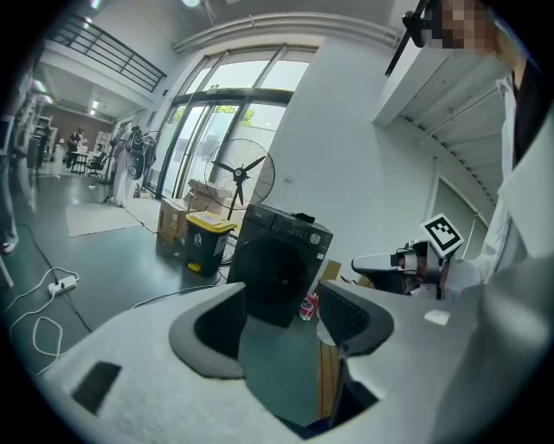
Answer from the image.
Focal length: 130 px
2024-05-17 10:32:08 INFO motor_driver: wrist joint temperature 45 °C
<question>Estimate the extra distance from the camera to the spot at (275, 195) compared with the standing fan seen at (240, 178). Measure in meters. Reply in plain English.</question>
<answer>Relative to the camera, the spot at (275, 195) is deeper than the standing fan seen at (240, 178) by 0.24 m.</answer>
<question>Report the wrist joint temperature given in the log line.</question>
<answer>The wrist joint temperature is 45 °C.</answer>
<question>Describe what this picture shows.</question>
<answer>A fisheye view over a gripper's jaws shows a spacious, high-ceilinged indoor workspace with a black washing machine by a white wall, a fan near tall windows, and people partly in view.</answer>
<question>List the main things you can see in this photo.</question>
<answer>In view are a black front-loading washing machine, a fan, cardboard boxes, a bin with a yellow lid, a white power strip, a red can, tall windows and a gripper.</answer>
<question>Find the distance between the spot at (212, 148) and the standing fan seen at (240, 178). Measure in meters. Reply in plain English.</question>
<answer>The distance of the spot at (212, 148) from the standing fan seen at (240, 178) is about 1.43 m.</answer>
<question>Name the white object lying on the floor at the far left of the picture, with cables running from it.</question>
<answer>It is a white power strip.</answer>
